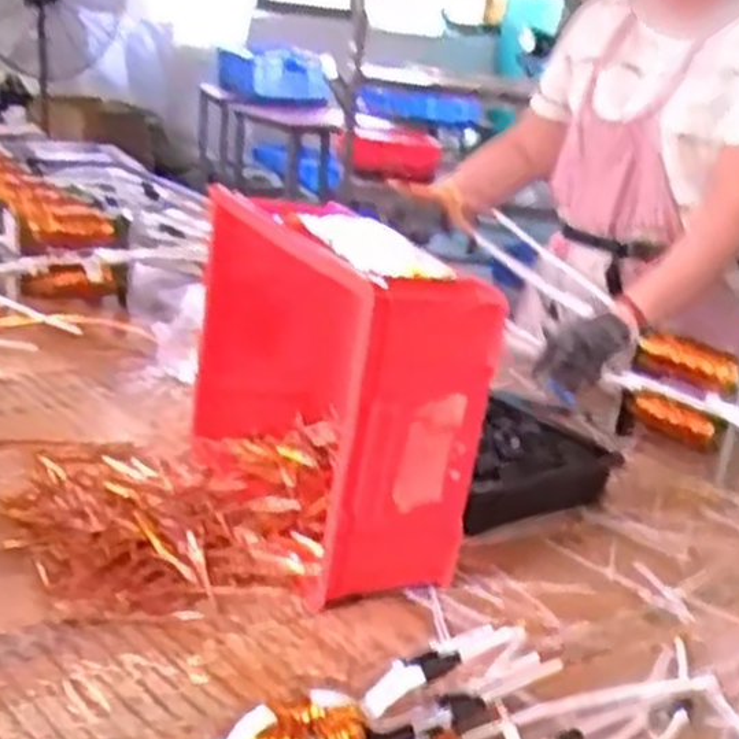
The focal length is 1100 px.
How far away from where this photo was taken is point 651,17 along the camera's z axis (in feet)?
5.61

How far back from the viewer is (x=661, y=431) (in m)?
1.45

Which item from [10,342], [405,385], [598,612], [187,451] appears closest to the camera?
[405,385]

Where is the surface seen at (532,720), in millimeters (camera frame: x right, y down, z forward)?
(128, 275, 836)

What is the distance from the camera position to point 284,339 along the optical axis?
1358mm

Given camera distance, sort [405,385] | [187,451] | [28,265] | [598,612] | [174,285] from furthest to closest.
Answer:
[174,285] > [28,265] > [187,451] > [598,612] > [405,385]

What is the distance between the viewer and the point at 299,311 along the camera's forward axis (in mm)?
1333

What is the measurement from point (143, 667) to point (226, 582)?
0.507 feet

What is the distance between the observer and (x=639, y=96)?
5.393 ft

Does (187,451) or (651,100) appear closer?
(187,451)

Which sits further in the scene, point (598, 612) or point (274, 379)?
point (274, 379)

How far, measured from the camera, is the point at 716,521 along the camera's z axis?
4.186 ft

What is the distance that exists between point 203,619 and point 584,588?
15.19 inches

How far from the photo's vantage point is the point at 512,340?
1.57 metres

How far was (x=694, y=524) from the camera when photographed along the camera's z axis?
49.45 inches

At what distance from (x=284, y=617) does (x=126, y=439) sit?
0.46 m

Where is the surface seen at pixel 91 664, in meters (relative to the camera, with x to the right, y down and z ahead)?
(-0.221, 0.234, 0.857)

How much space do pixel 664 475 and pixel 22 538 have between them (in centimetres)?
79.2

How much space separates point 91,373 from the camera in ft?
4.91

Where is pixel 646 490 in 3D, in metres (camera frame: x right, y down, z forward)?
(0.345, 0.151, 1.361)

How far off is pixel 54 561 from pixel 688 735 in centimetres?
57.5

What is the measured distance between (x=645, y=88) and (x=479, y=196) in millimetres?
373

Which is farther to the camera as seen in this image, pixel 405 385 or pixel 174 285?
pixel 174 285
